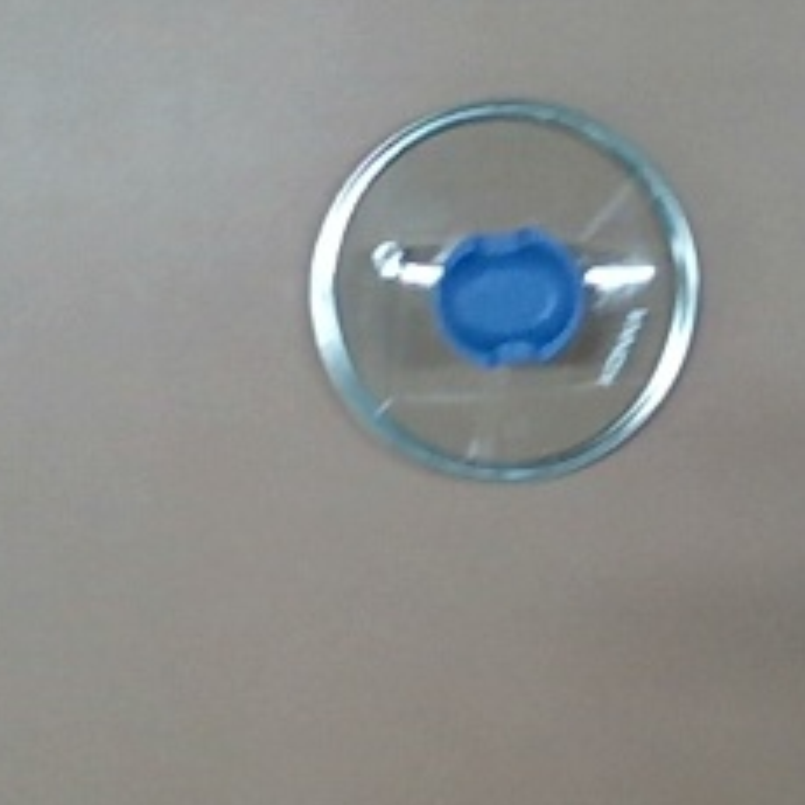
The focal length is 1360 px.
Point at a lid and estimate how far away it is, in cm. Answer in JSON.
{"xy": [505, 257], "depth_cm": 56.3}
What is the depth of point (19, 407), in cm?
63.1
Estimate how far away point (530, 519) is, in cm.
63.8
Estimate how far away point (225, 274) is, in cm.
62.1
